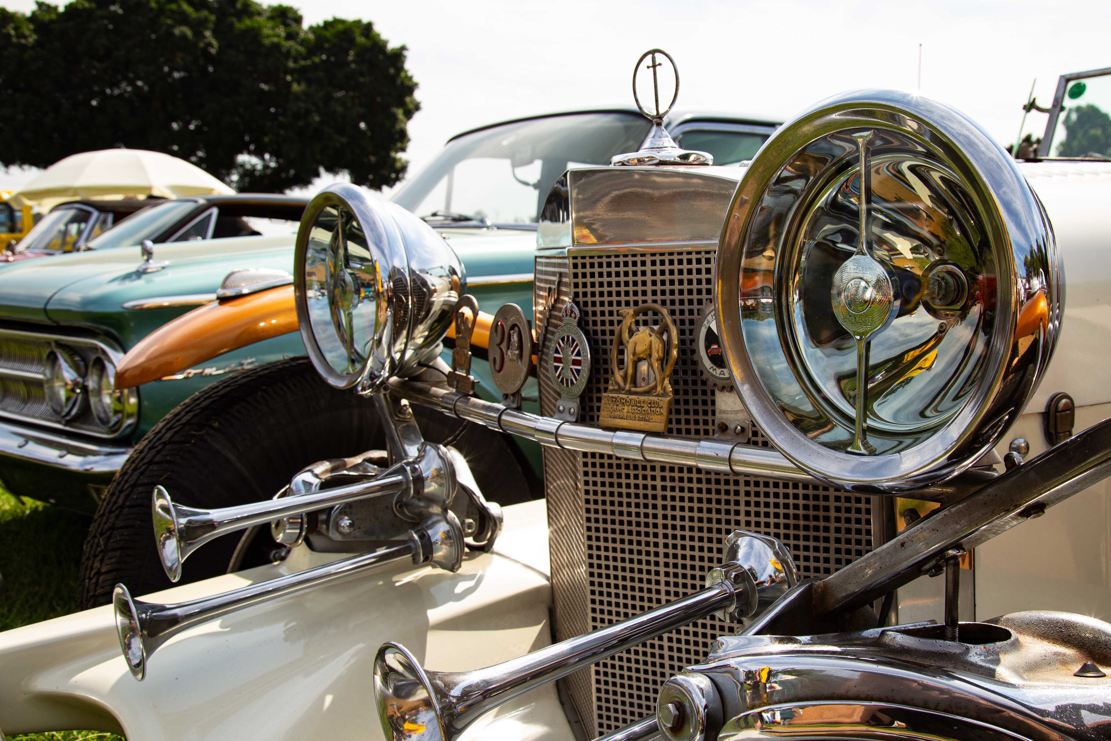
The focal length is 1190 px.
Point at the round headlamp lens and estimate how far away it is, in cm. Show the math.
Location: (344, 292)
Edges: (333, 206), (353, 381)
Size in the image = √((353 - 333)² + (381 - 206)²) = 176 px
Physical size ≈ 21.5 cm
Distance from the camera = focal length · physical size / size in the image = 1190 · 21.5 / 176 = 145.4 cm
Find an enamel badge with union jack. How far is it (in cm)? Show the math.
Location: (569, 362)
Edges: (568, 419), (570, 302)
Size in the image = √((570 - 568)² + (419 - 302)²) = 117 px
Physical size ≈ 12.0 cm
Distance from the camera = focal length · physical size / size in the image = 1190 · 12.0 / 117 = 122.1 cm
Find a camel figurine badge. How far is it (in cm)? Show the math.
Location: (641, 372)
Edges: (632, 429), (651, 303)
Size in the image = √((651 - 632)² + (429 - 303)²) = 127 px
Physical size ≈ 12.3 cm
Distance from the camera = focal length · physical size / size in the image = 1190 · 12.3 / 127 = 115.3 cm
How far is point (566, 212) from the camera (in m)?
1.23
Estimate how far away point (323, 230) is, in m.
1.50
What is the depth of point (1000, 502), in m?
0.93
